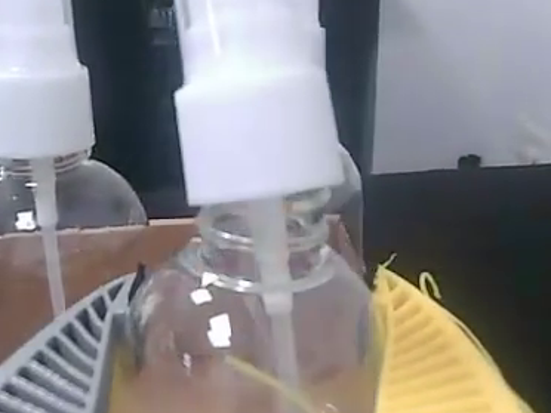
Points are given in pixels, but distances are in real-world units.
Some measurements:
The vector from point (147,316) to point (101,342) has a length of 0.8 cm.
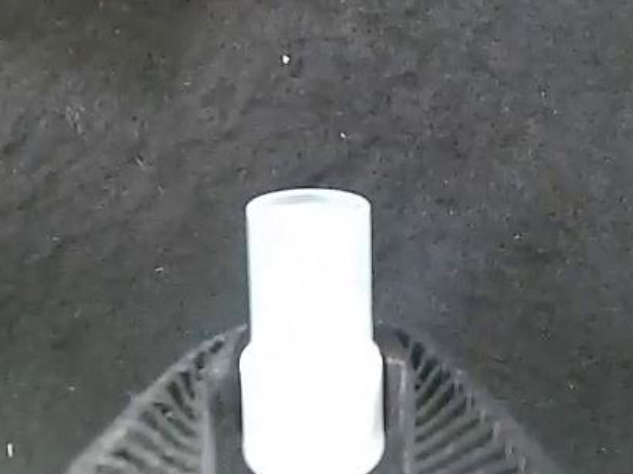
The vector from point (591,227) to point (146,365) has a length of 11.9 cm.
